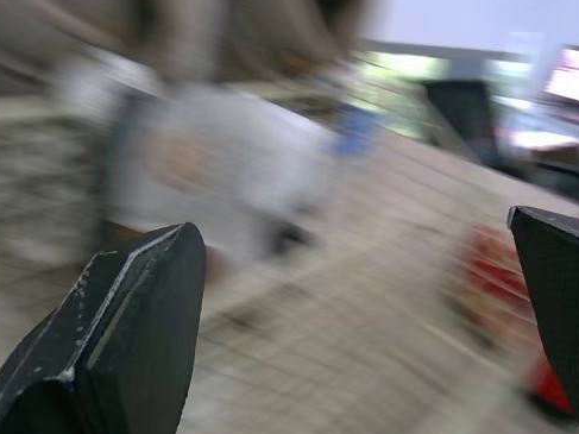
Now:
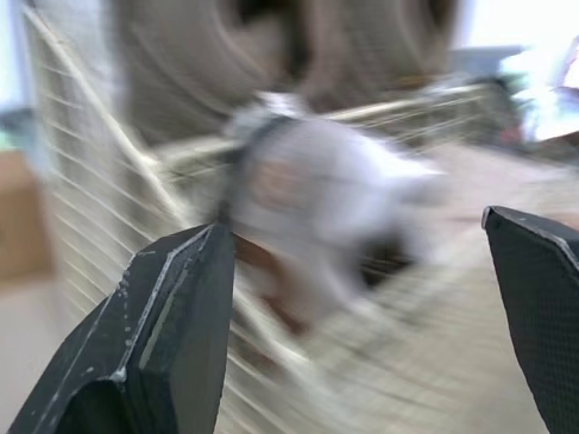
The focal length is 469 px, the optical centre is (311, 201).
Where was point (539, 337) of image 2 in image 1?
on the gripper
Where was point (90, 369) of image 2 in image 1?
on the gripper
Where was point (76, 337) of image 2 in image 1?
on the gripper
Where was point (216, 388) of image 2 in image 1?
on the gripper
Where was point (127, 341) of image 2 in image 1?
on the gripper
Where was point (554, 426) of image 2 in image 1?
on the gripper
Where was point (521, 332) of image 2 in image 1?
on the gripper
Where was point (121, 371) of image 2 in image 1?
on the gripper
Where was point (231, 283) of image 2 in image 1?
on the gripper
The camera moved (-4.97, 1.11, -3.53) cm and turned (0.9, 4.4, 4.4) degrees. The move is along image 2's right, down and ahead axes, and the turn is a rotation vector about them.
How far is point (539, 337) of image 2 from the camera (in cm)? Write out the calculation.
Same point in image 1: it moves with the camera, so can't triangulate
Depth by eye ≈ 7.9 cm
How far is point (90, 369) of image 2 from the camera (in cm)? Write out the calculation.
Same point in image 1: it moves with the camera, so can't triangulate
Depth by eye ≈ 5.8 cm
